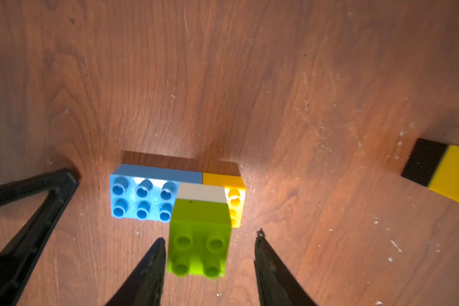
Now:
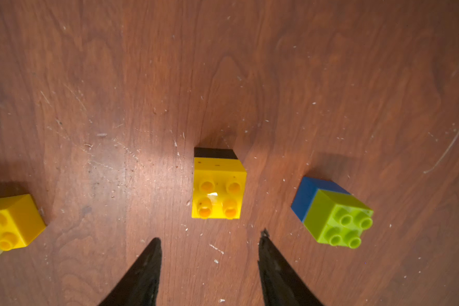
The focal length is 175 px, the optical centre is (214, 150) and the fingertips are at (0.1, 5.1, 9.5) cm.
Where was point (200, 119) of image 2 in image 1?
[433, 111]
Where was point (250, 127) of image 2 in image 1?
out of view
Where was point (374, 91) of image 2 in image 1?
out of view
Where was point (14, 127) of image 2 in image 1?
[266, 106]
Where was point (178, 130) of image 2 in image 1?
[410, 119]
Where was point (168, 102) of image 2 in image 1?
[412, 91]
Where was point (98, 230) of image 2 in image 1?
[294, 215]
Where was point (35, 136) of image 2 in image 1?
[280, 115]
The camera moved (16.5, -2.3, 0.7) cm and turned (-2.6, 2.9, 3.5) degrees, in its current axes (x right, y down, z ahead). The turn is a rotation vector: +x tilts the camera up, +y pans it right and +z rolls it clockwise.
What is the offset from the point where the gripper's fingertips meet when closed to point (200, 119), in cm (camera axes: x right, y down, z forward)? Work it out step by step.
Match in image 1: (433, 111)
Lens distortion: small
Without the rotation = (433, 111) rotated by (2.6, -2.9, -3.5) degrees = (411, 93)
Parallax in x = 411 - 200 = 211 px
Pixels from centre = 411 - 214 = 197 px
Depth = (focal length * move right - pixels from centre * move ahead) / parallax = (175 * 16.5 - 197 * 0.7) / 211 = (2887.5 - 137.9) / 211 = 2749.6 / 211 = 13.0 cm
Right of the camera ≈ -1.1 cm
Down from the camera ≈ -2.1 cm
From the fingertips = (right, down, depth) - fingertips = (-1.1, -2.1, 13.0) - (0.1, 5.1, 9.5) = (-1.2, -7.2, 3.5) cm
Would the fingertips close on that exact spot? no
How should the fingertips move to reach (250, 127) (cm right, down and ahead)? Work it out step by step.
Match in image 1: out of view, so can't triangulate
Depth ≈ 13.5 cm
Right of the camera ≈ 2.8 cm
Down from the camera ≈ -1.6 cm
From the fingertips = (right, down, depth) - fingertips = (2.8, -1.6, 13.5) - (0.1, 5.1, 9.5) = (2.7, -6.7, 4.0) cm
Would the fingertips close on that exact spot? no
